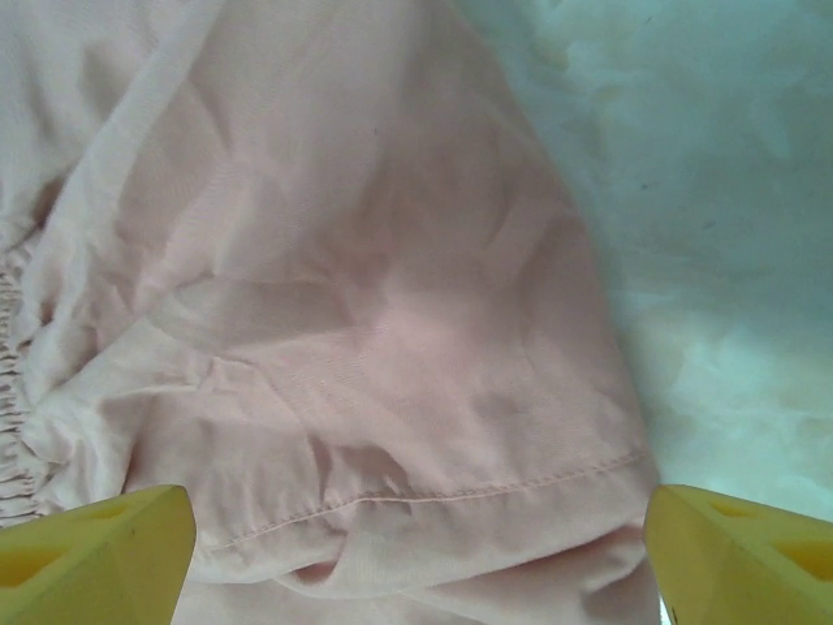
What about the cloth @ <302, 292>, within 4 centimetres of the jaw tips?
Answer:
No
